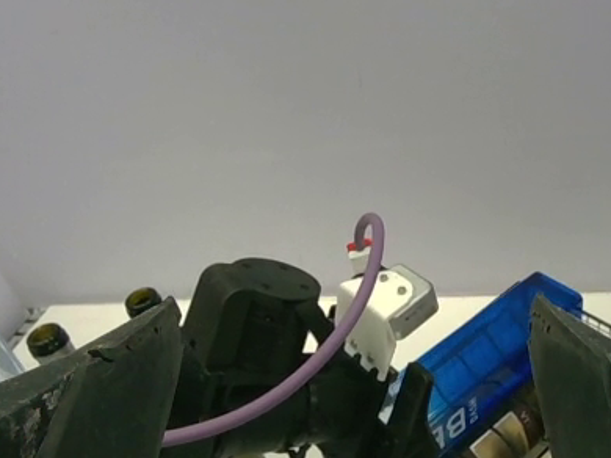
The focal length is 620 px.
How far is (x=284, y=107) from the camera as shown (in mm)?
759

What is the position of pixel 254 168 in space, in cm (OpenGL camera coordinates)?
(-6.5, 7.9, -82.2)

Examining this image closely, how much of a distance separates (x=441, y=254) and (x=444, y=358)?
1.001ft

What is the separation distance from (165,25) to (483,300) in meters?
0.538

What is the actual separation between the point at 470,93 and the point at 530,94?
0.067 metres

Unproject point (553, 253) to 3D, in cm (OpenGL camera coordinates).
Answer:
(32.7, -3.2, -77.9)

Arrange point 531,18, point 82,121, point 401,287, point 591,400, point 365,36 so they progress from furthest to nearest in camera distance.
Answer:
point 82,121 → point 365,36 → point 531,18 → point 401,287 → point 591,400

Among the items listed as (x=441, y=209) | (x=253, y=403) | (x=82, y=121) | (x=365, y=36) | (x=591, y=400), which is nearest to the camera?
(x=591, y=400)

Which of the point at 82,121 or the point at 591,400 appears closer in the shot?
the point at 591,400

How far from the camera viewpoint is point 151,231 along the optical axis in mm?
934

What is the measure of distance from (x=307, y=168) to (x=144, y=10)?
0.264 meters

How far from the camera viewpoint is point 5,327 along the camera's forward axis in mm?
1072

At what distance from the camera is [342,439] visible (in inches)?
16.89

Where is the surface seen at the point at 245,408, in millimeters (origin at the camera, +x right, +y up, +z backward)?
(-31, -95, -330)

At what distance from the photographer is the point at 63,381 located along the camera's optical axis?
103 mm

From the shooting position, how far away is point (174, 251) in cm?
94.8

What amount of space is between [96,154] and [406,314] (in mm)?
606

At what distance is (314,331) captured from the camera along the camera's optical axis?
14.52 inches

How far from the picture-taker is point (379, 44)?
682mm

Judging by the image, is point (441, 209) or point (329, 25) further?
point (441, 209)

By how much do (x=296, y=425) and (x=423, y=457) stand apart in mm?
126

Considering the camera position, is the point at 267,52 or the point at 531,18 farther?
the point at 267,52

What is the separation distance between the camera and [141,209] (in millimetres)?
913
